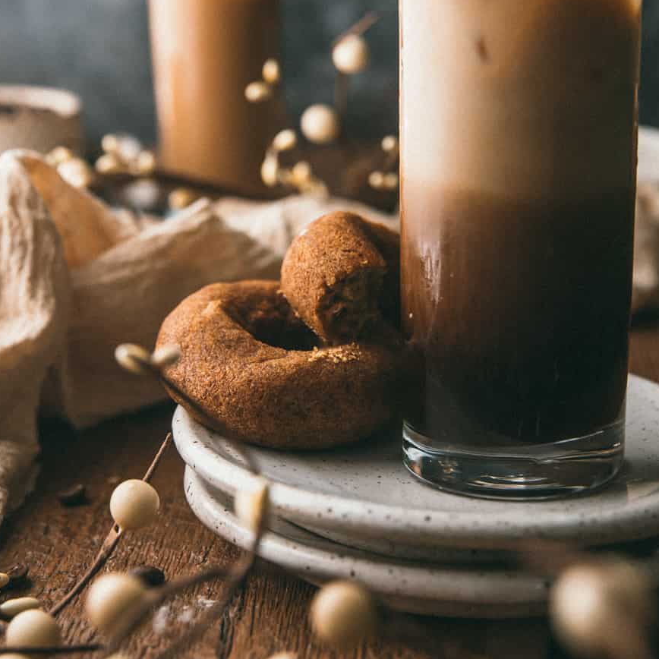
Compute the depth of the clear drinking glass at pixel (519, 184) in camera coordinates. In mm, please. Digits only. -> 470
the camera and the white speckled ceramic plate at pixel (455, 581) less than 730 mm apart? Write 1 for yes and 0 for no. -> 1
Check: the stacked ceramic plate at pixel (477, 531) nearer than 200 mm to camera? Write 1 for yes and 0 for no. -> 0
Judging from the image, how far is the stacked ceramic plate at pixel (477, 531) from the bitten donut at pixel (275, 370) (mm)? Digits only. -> 82
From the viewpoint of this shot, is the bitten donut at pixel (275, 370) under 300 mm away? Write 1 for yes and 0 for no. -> 0
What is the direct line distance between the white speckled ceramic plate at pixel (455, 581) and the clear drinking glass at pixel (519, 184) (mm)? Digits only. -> 99
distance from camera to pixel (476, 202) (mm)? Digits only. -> 475
